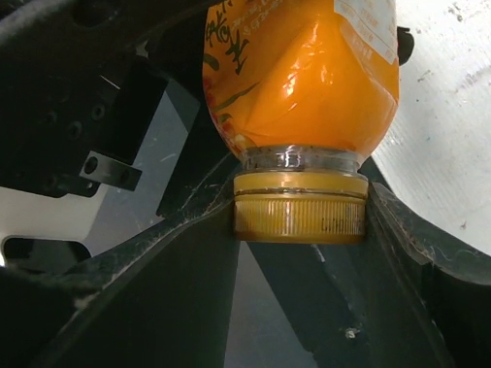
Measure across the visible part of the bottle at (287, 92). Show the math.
True size ≈ 5.8 cm
Opposite edges: (205, 97), (398, 87)
Size in pixels = √((398 − 205)² + (97 − 87)²) = 193 px
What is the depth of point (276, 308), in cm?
42.8
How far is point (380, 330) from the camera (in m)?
0.105
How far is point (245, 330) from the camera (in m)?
0.446
